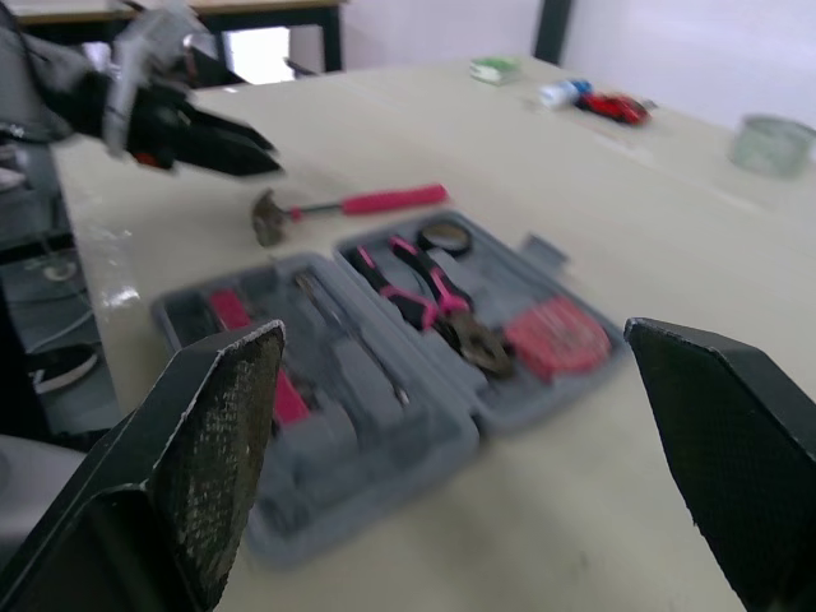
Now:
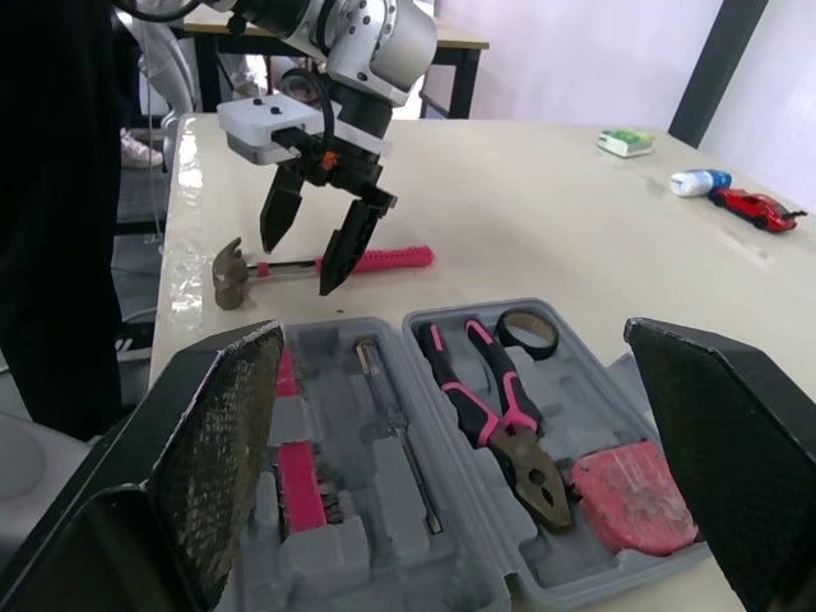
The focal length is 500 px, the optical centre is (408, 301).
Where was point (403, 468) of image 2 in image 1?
[364, 360]
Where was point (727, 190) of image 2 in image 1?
[590, 97]
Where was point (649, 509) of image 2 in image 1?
[569, 342]
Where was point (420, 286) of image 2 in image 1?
[339, 221]
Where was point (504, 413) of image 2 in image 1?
[439, 303]
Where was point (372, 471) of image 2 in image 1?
[338, 369]
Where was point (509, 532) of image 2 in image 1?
[465, 383]
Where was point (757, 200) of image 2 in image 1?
[616, 101]
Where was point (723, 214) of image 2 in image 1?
[591, 118]
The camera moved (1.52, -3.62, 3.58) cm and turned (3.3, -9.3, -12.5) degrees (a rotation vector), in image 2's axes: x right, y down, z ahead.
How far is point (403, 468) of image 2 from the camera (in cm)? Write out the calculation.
Same point in image 1: (364, 360)
Lens distortion: small
With the camera's turn undone = (364, 360) rotated by (-3.3, 9.3, 12.5) degrees = (430, 387)
Disparity in y = 387 - 468 = -81 px
Pixels from centre = 387 - 301 = 86 px
Depth = (focal length * move down - pixels from centre * move ahead) / disparity = (500 * (-3.62) - 86 * 3.58) / (-81) = (-1810 - 307.88) / (-81) = -2117.88 / (-81) = 26.1 cm
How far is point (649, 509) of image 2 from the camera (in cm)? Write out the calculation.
Same point in image 1: (569, 342)
Lens distortion: small
With the camera's turn undone = (569, 342) rotated by (-3.3, 9.3, 12.5) degrees = (648, 421)
Disparity in y = 421 - 509 = -88 px
Pixels from centre = 421 - 301 = 120 px
Depth = (focal length * move down - pixels from centre * move ahead) / disparity = (500 * (-3.62) - 120 * 3.58) / (-88) = (-1810 - 429.6) / (-88) = -2239.6 / (-88) = 25.4 cm
